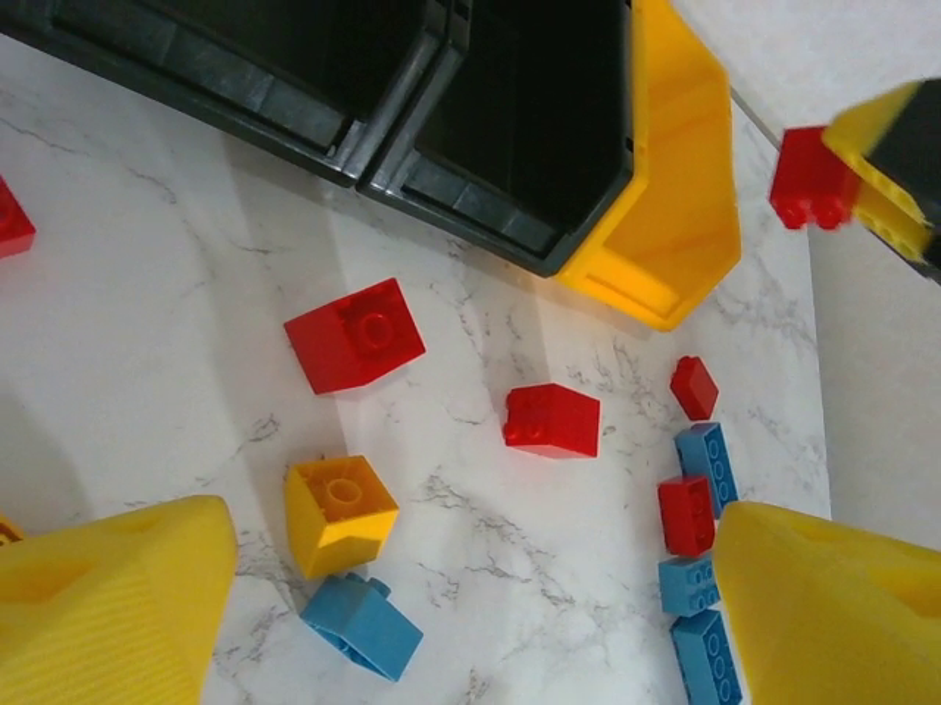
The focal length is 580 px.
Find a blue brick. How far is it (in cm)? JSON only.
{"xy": [700, 447], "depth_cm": 40.6}
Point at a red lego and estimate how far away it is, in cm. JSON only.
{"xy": [350, 341], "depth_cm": 20.4}
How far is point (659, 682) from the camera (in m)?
0.36
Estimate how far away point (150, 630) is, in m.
0.07
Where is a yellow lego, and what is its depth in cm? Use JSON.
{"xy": [341, 510], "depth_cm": 20.6}
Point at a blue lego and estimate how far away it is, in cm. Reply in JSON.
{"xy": [350, 613], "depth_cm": 20.1}
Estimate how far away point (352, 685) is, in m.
0.23
